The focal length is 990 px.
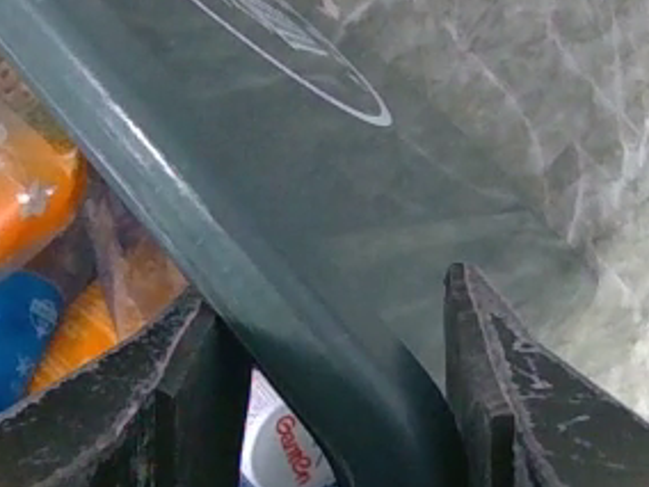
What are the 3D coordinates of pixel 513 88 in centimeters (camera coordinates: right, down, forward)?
(8.7, -7.2, 44.5)

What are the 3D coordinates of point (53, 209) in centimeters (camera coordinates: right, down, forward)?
(-8.0, -1.1, 30.1)

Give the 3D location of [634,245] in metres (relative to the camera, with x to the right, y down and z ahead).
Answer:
(0.137, 0.001, 0.426)

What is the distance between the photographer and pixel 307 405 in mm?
118

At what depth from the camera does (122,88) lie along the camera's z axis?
12.5 cm

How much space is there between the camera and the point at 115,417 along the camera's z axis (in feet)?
0.294

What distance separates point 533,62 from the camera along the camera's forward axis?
44.1cm

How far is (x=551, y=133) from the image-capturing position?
1.441 ft

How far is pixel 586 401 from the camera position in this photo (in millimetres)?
92

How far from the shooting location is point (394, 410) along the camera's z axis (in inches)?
4.55

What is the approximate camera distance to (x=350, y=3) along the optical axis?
47.7 centimetres

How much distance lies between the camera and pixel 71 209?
306mm
